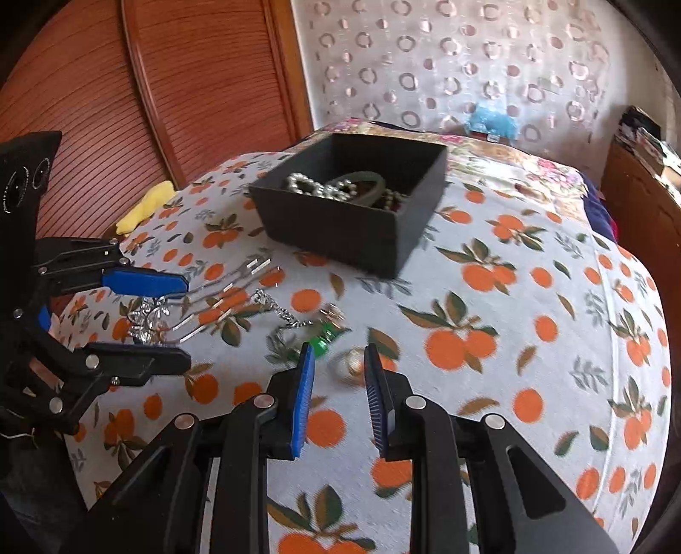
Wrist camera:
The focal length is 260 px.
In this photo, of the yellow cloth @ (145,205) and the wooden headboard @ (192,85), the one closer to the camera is the yellow cloth.
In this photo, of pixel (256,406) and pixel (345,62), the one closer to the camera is pixel (256,406).
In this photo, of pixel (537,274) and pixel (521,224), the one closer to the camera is pixel (537,274).
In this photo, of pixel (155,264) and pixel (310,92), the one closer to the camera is pixel (155,264).
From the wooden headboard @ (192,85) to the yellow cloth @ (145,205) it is 0.541 m.
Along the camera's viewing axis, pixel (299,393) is 0.085 m out.
